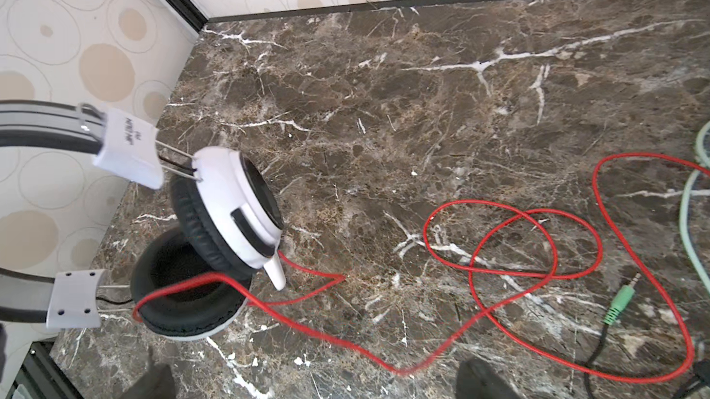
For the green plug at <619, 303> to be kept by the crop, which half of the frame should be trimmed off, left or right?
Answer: left
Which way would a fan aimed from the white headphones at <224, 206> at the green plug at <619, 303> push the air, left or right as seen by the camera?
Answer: right
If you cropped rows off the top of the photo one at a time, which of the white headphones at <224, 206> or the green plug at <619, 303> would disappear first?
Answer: the white headphones
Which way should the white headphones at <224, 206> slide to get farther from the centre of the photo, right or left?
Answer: left
